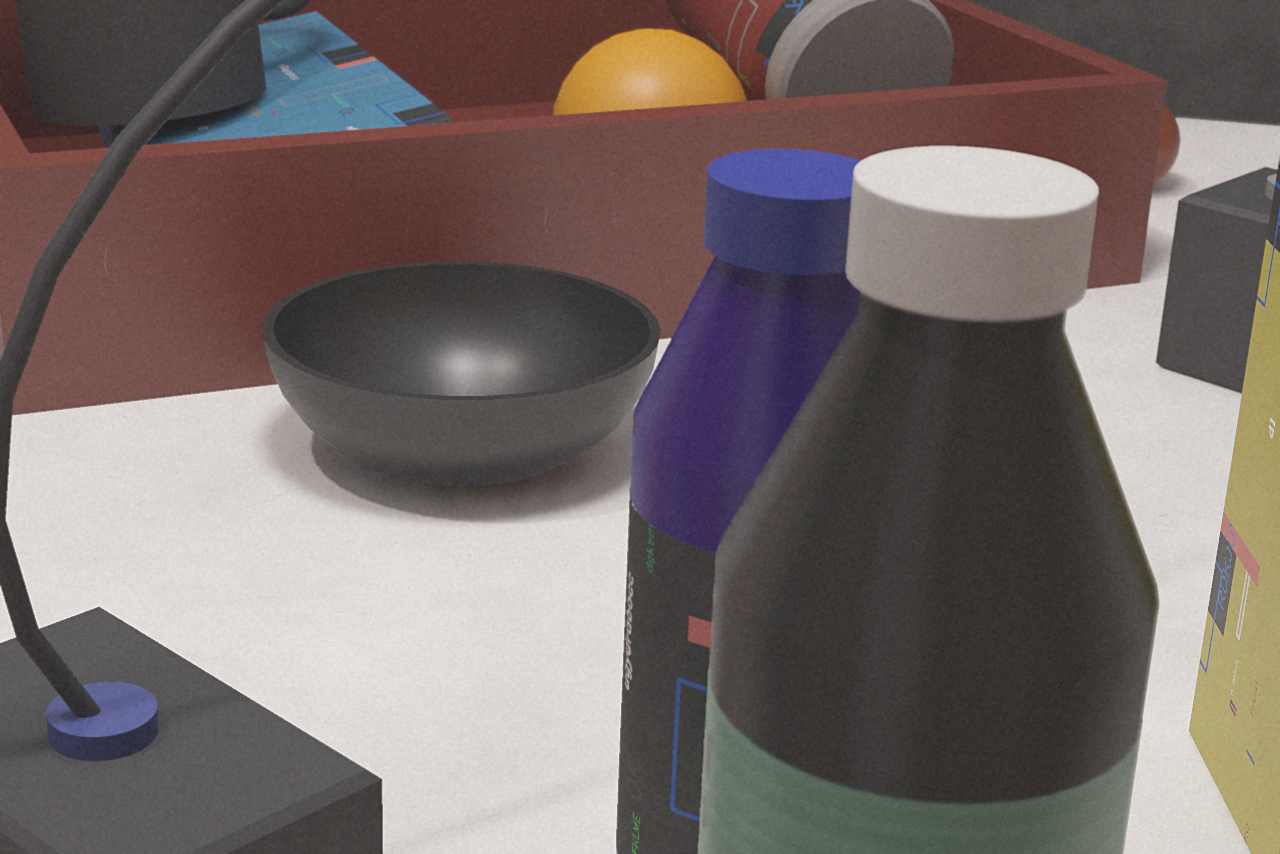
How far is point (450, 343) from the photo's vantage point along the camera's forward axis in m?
0.659

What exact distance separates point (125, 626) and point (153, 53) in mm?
352

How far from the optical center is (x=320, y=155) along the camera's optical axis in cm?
64.5

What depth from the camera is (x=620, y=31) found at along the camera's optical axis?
98.3 cm

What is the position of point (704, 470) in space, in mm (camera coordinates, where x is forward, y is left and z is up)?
(365, -11, -7)

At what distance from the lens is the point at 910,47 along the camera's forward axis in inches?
30.91

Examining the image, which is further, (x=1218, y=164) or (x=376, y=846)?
(x=1218, y=164)

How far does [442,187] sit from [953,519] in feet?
1.385

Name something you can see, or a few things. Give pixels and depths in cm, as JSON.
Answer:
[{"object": "bowl", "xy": [461, 354], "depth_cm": 65.8}]

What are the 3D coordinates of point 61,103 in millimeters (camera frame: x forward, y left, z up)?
(746, 199, 111)

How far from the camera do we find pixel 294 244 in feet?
2.140

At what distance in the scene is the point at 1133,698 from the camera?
278 millimetres

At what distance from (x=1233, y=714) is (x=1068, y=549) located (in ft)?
0.705

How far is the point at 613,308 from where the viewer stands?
641 millimetres

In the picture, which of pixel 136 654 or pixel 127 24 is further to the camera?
pixel 127 24

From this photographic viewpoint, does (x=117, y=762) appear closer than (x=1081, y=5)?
Yes

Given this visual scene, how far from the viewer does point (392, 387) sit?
0.647 meters

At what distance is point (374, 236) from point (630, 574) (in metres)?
0.295
